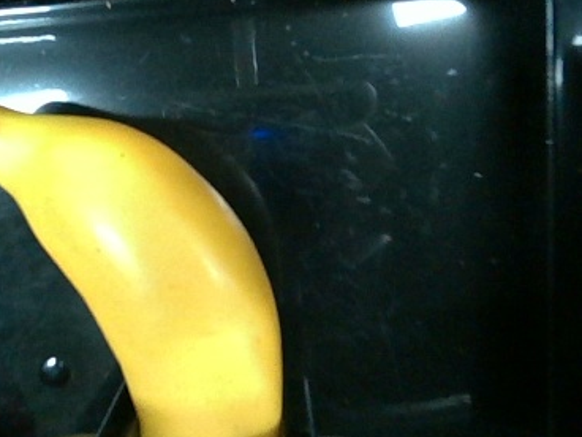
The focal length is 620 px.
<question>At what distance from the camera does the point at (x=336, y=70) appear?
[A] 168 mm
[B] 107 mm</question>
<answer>[A]</answer>
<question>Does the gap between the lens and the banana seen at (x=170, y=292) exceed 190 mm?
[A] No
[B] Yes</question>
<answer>[A]</answer>
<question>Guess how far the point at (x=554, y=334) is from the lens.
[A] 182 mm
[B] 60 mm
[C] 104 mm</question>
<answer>[A]</answer>
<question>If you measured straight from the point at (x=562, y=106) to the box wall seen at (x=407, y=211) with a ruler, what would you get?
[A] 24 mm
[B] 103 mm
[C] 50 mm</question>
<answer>[C]</answer>
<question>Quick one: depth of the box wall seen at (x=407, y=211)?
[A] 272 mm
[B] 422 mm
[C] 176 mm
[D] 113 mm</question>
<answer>[C]</answer>
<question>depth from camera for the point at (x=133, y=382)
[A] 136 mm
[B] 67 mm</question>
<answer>[A]</answer>
